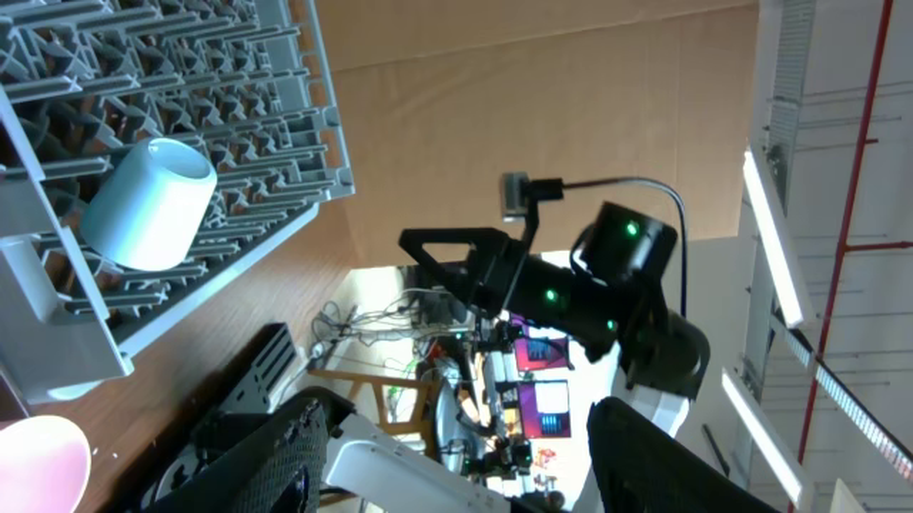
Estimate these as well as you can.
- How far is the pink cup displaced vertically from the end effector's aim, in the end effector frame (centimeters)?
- 16 cm down
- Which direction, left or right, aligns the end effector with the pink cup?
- left
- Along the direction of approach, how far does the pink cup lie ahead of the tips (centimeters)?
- about 12 cm
